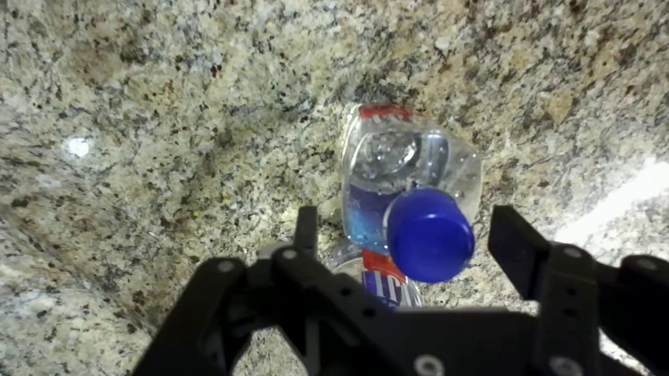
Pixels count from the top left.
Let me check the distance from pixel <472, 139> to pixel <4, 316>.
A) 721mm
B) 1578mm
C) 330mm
C
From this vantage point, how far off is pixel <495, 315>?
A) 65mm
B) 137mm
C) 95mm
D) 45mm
C
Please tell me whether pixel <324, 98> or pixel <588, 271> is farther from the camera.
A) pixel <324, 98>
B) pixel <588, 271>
A
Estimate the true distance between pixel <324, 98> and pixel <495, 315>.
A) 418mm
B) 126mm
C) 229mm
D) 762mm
C
